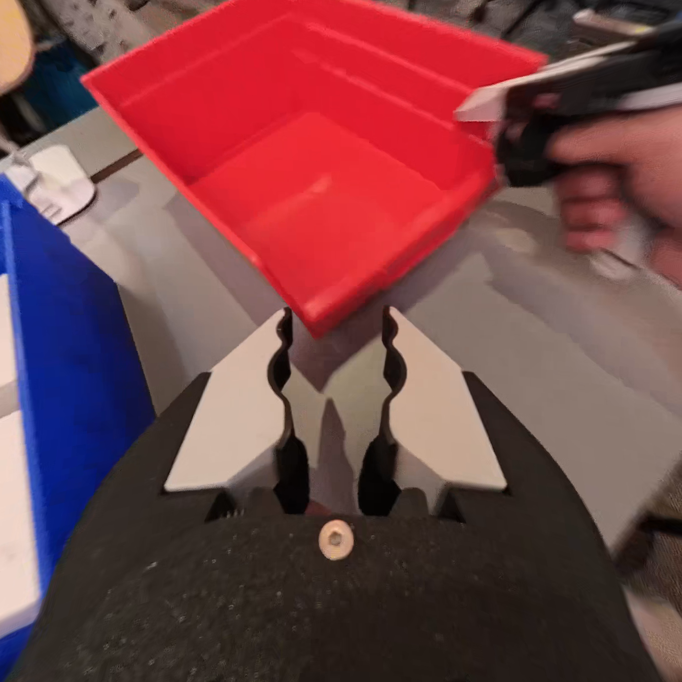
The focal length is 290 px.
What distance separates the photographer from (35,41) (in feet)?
5.025

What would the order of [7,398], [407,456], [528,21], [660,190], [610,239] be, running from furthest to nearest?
[528,21] > [7,398] > [610,239] > [660,190] > [407,456]

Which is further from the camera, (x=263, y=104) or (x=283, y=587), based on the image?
(x=263, y=104)

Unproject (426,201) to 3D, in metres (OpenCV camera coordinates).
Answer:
(0.081, -0.132, 0.271)

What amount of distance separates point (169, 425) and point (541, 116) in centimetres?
22.4

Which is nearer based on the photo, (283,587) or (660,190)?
(283,587)

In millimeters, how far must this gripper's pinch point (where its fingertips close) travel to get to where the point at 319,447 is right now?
99

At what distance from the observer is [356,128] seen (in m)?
0.316

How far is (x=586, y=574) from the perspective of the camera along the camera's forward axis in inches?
1.93

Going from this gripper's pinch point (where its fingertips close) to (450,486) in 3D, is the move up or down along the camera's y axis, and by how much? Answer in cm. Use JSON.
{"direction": "down", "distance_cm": 4.6}

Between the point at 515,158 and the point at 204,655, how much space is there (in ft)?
0.765

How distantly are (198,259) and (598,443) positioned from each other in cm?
34.9

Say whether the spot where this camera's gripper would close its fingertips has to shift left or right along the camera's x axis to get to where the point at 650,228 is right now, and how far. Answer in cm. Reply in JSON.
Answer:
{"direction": "right", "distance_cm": 17.3}

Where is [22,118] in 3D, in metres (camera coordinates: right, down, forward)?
(-1.580, -1.103, 1.418)

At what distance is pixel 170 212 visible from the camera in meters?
0.316

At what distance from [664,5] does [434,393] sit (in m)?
1.472

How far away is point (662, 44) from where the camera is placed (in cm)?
11.1

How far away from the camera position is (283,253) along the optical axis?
0.270m

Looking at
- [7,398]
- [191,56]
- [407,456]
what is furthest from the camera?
[191,56]

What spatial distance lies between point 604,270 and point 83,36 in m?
2.482

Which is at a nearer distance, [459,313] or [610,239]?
[610,239]

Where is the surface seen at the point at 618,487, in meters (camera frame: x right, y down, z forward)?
(0.162, 0.085, 0.167)

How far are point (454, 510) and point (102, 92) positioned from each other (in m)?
0.387

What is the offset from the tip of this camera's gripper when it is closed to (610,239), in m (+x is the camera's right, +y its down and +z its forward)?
(0.159, -0.046, 0.017)

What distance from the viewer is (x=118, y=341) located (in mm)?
228

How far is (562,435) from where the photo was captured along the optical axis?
0.181m

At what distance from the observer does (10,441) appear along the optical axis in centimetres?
16.6
